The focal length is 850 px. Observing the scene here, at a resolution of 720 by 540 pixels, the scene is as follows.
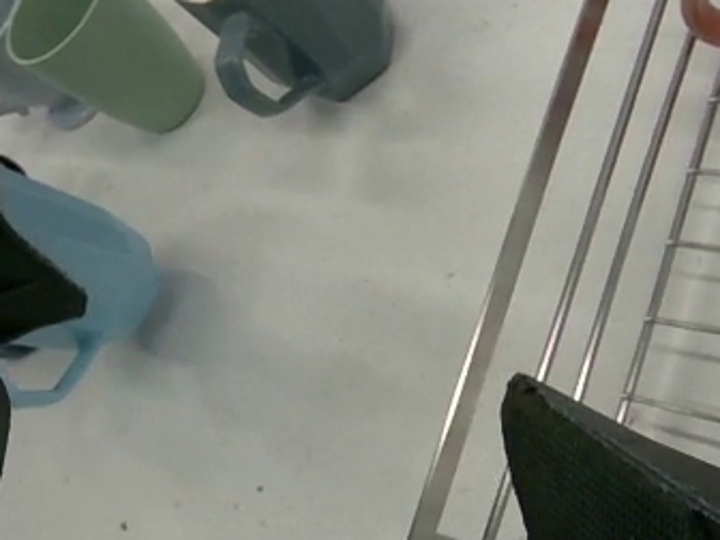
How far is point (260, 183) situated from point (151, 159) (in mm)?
97

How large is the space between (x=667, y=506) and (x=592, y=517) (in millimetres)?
21

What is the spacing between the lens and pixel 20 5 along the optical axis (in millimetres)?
476

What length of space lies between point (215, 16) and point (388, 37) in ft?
0.341

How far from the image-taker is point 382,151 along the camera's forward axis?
0.437m

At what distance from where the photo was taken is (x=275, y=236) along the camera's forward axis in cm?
45.1

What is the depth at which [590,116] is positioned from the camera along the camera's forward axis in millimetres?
387

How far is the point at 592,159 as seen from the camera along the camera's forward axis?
14.89 inches

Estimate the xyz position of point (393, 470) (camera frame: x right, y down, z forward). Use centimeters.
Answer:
(1.4, 8.7, 36.8)

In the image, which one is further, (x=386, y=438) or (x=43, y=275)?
(x=386, y=438)

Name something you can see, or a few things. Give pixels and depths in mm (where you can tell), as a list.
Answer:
- tilted light blue cup [88,271]: 392 mm
- dish rack [545,181]

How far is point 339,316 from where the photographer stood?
0.412m

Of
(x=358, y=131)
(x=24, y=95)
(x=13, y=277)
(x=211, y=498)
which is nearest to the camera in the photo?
(x=13, y=277)

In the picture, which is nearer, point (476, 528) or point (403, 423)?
point (476, 528)

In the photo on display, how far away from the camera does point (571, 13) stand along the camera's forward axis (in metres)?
0.412

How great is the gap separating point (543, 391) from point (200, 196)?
38.3 cm

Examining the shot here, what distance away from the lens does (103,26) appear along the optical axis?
0.442m

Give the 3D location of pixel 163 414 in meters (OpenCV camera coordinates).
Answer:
(-0.105, 0.078, 0.443)
